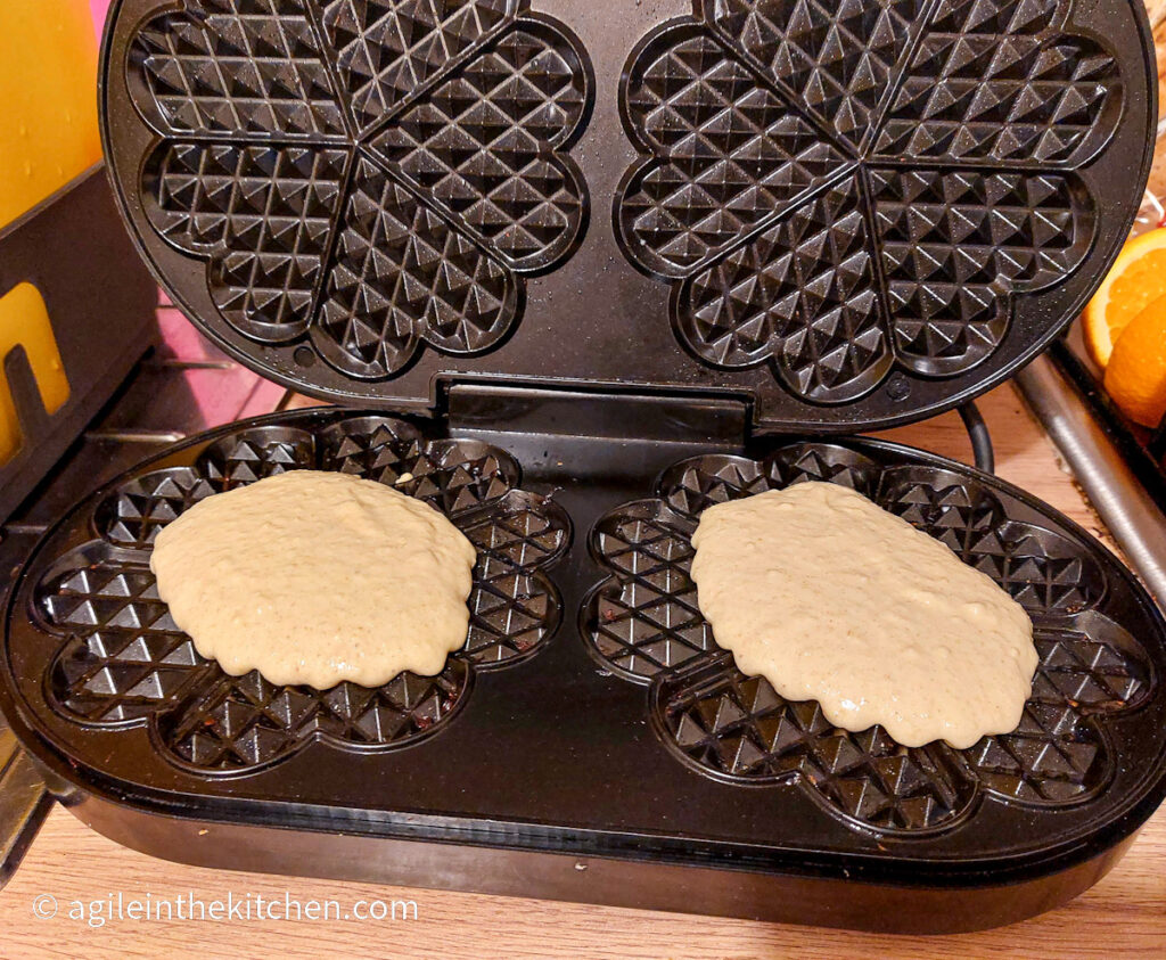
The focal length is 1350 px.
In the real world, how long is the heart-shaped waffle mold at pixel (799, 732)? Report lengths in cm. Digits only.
17
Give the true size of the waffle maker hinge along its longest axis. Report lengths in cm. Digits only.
11
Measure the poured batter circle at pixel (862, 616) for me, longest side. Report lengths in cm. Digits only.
11
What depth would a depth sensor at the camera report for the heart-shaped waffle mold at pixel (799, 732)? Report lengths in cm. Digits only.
39
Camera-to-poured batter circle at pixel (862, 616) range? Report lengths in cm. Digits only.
41
